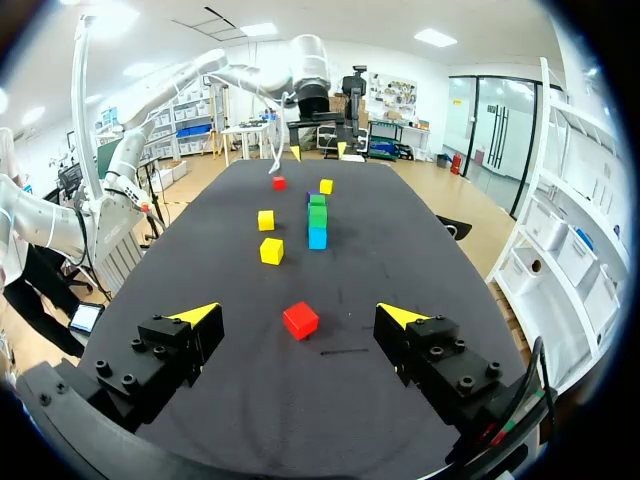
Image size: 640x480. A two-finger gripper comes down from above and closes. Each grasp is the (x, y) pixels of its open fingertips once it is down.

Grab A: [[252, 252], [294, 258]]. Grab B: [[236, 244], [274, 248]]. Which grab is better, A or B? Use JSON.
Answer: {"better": "A", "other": "finger_hits_object"}

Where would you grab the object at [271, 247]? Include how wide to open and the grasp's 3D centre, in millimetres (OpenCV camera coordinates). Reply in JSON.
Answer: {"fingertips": [[258, 253], [287, 257]], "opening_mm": 52, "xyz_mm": [-56, 38, 352]}

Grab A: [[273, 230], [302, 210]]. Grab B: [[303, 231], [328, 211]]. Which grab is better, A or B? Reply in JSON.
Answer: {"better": "B", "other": "misses"}

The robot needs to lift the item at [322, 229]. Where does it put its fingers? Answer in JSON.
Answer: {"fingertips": [[304, 220], [329, 220]]}

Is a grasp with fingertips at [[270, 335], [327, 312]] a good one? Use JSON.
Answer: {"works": true}

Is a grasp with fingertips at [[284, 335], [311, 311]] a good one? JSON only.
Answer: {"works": true}

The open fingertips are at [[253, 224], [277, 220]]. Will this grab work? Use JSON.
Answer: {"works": true}

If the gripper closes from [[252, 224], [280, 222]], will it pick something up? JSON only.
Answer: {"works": true}

